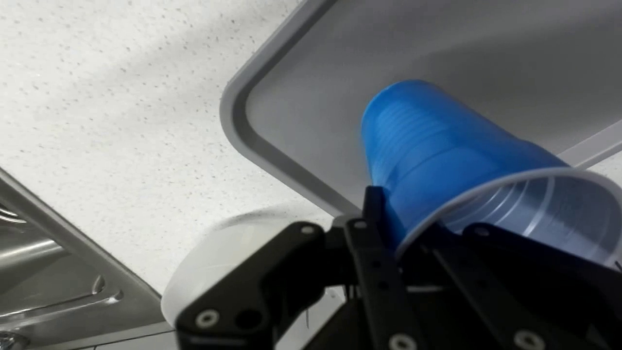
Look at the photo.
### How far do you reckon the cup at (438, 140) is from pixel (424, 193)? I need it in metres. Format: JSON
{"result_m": 0.027}

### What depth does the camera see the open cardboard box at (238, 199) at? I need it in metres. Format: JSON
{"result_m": null}

